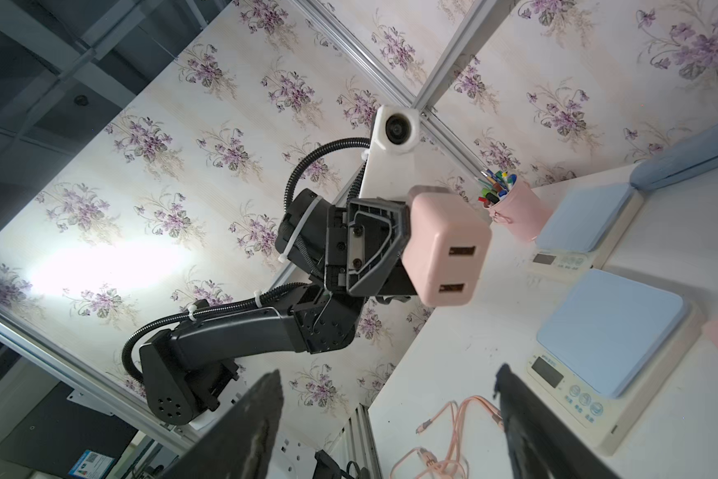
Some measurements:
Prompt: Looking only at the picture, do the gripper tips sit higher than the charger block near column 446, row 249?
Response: no

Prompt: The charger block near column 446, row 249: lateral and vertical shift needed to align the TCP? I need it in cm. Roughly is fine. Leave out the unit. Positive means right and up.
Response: 3, 2

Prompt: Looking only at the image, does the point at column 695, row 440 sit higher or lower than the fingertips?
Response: lower

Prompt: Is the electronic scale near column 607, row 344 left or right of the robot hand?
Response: right

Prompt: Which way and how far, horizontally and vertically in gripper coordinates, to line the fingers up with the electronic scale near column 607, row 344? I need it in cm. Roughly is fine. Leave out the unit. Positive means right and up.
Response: 25, -16

